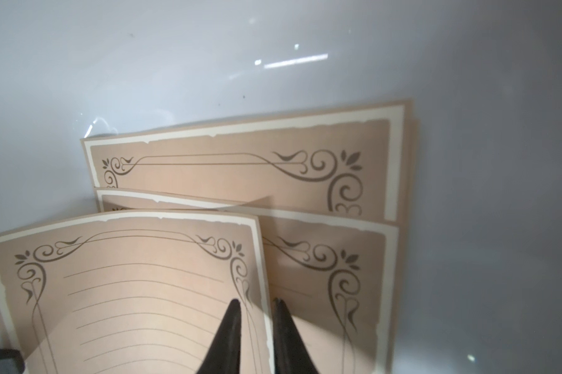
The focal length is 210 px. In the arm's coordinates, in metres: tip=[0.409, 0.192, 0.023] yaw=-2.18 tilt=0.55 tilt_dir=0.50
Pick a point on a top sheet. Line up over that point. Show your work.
Top sheet: pixel (143, 291)
Spot straight below the gripper: (262, 299)
Offset right in the image ≈ -0.085 m
Offset up in the image ≈ -0.024 m, ignoring height (the point only appears above the landing spot because of the viewpoint)
Image right, in the arm's axes = (cos(yaw), sin(yaw)) = (cos(-2.18), sin(-2.18)) = (-0.572, -0.820)
Image up, in the arm's axes = (-sin(yaw), cos(yaw)) = (0.820, -0.572)
Move = offset right · image right + offset up · image up = -0.085 · (-0.572, -0.820) + (-0.024) · (0.820, -0.572) = (0.029, 0.083) m
Goal = tip + move = (0.409, 0.192) + (0.029, 0.083) = (0.438, 0.275) m
Length of the move = √(0.029² + 0.083²) = 0.088 m
Lined up to begin with (within 0.02 m)? 0.088 ≥ 0.02, so no
